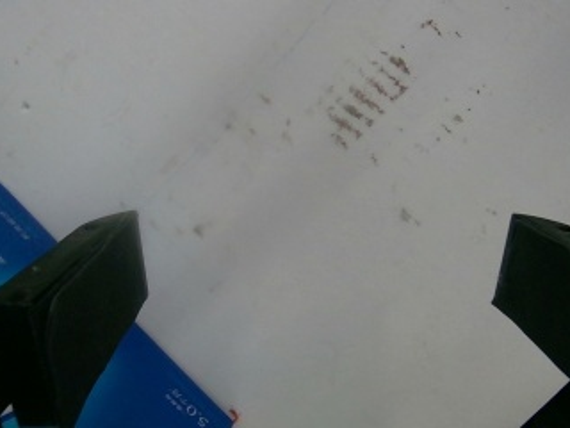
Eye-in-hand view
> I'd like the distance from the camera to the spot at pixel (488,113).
10.4 in.
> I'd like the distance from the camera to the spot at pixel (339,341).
10.7 in.
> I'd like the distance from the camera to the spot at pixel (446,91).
10.4 in.
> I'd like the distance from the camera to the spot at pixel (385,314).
10.7 in.
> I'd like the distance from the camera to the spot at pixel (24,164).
11.0 in.
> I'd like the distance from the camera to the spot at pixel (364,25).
10.5 in.
